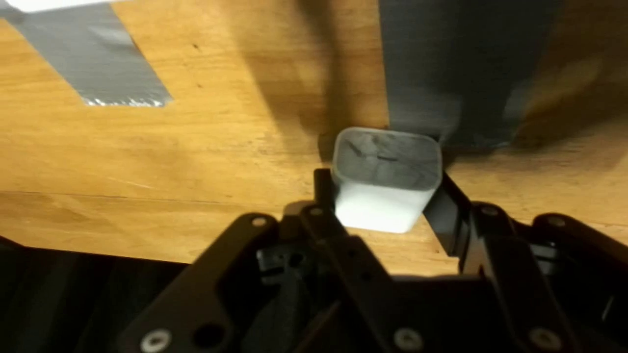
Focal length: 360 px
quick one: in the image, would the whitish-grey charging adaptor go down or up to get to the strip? up
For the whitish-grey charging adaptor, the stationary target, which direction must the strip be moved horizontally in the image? right
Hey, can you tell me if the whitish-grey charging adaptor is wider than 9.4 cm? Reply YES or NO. NO
